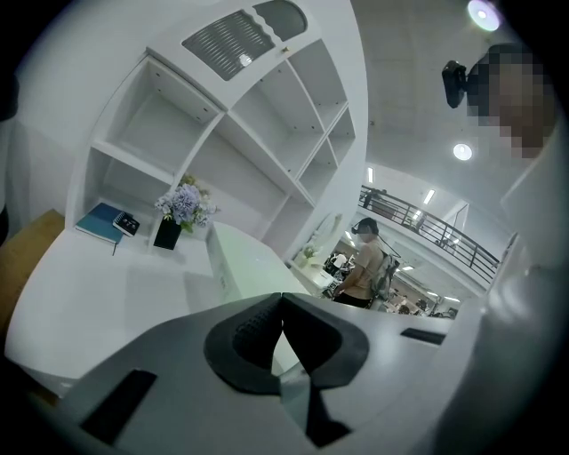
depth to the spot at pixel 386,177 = 3.82 m.
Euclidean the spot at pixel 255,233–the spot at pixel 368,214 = 4.23 m.
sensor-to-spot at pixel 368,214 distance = 3.87 m.
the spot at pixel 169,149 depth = 0.39 m.
